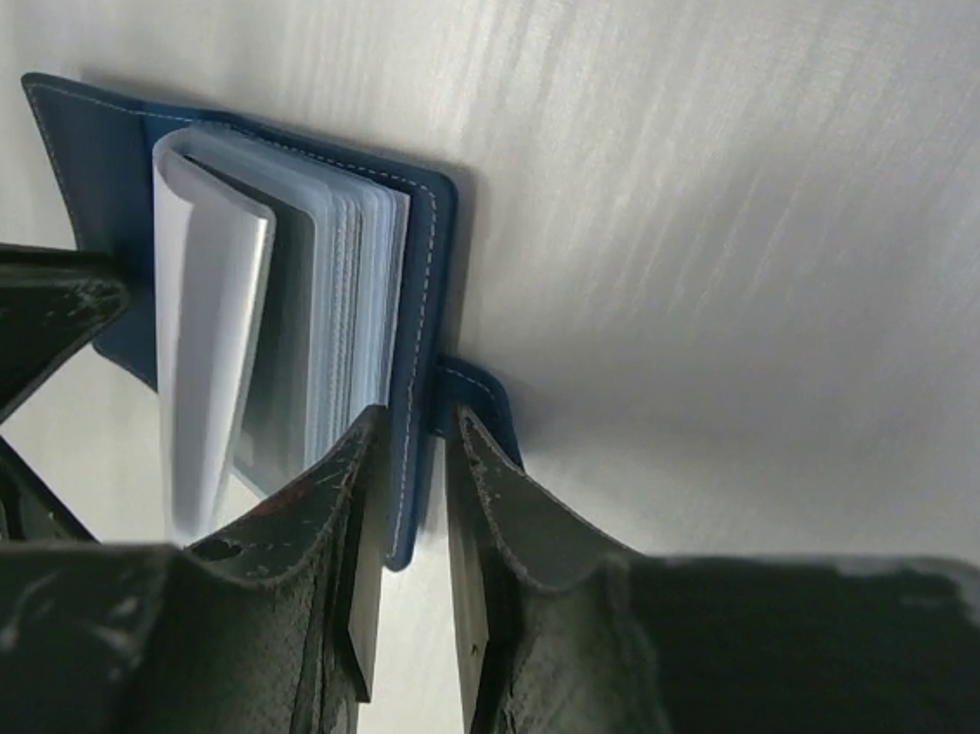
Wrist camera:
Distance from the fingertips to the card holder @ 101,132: 0.132 m.
